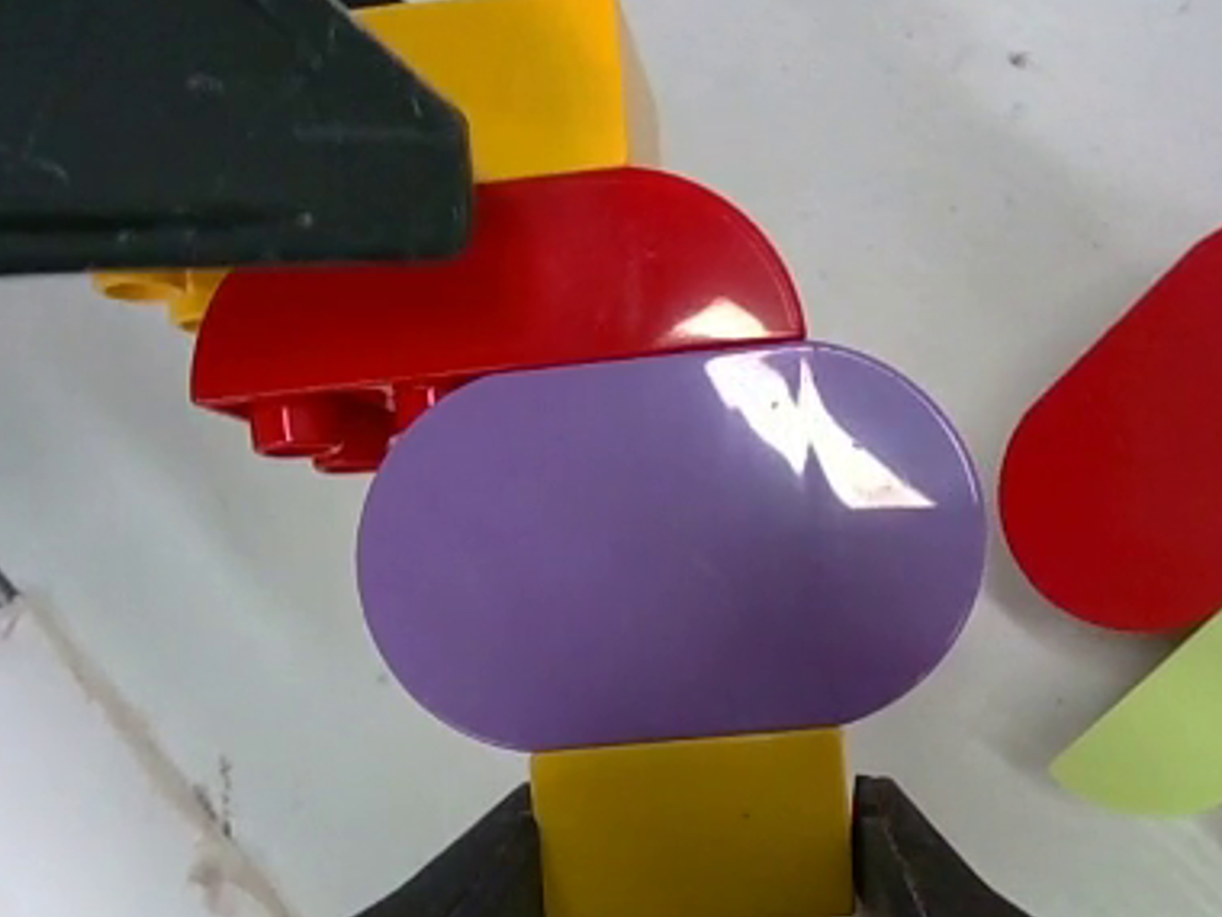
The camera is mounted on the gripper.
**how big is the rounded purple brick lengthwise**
Roughly 6.1cm at its longest.

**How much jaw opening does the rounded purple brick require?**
3.7cm, roughly.

